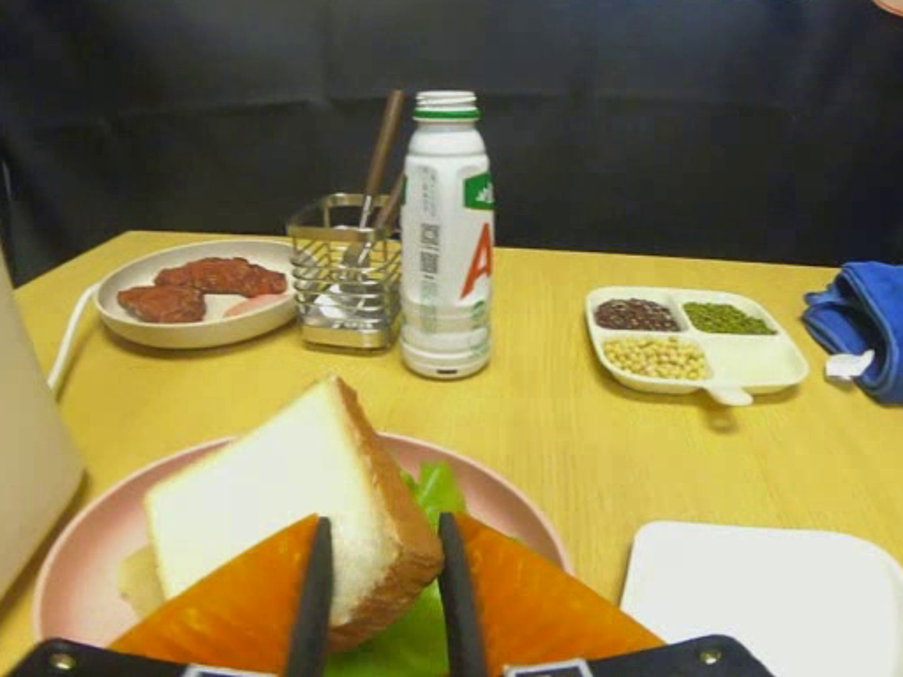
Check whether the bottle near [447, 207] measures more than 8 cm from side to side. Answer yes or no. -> No.
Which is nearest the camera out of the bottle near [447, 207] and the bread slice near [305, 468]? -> The bread slice.
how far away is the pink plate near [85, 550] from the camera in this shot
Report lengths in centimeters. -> Around 20 cm.
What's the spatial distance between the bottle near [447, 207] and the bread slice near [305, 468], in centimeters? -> Around 23 cm.
